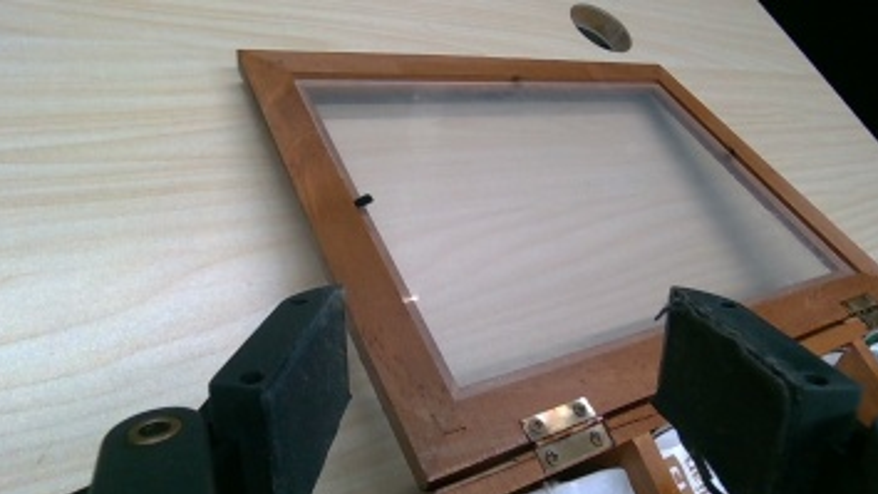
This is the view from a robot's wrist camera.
Distance to the camera of the hinge seen at [564, 430], compared with the lid seen at [529, 192]: closer.
Considering only the image's vertical axis, the way the lid seen at [529, 192] lies from the hinge seen at [564, 430] is up.
